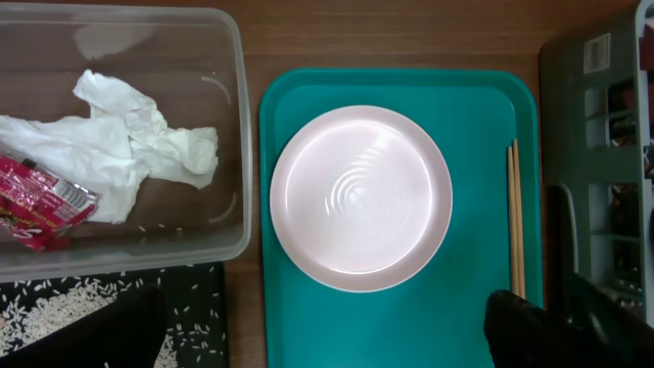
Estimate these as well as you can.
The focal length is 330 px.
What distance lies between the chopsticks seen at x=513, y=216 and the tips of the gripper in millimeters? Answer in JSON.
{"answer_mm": 348}
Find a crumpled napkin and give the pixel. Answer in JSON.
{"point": [113, 144]}
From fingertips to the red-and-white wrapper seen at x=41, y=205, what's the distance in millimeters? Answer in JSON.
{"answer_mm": 316}
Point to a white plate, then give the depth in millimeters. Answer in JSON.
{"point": [360, 197], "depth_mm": 348}
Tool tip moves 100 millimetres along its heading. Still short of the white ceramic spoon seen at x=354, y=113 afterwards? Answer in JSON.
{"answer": null}
